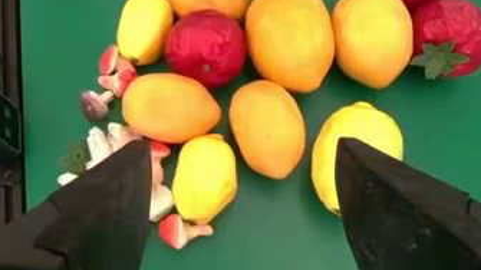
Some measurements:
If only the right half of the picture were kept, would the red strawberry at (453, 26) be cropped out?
no

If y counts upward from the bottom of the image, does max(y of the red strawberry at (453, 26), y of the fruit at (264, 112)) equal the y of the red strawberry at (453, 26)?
yes

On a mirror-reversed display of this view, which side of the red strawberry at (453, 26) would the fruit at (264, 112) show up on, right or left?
right

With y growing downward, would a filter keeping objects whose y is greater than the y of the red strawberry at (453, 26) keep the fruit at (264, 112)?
yes

